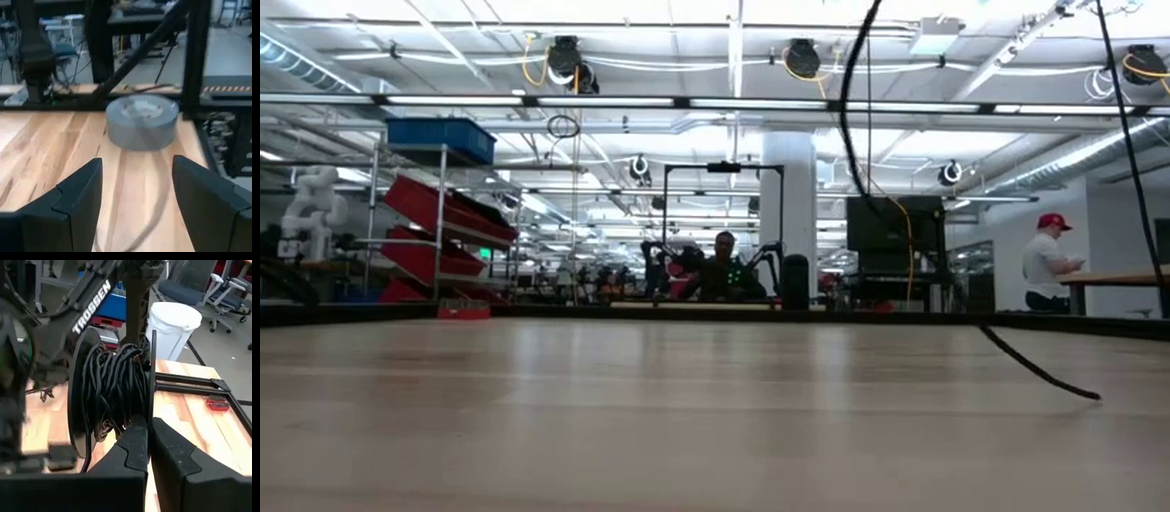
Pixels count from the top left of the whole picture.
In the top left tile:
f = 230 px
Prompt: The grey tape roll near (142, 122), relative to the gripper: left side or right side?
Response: From what I can see, right.

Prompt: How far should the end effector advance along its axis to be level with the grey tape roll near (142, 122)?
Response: Looks like 0.288 m.

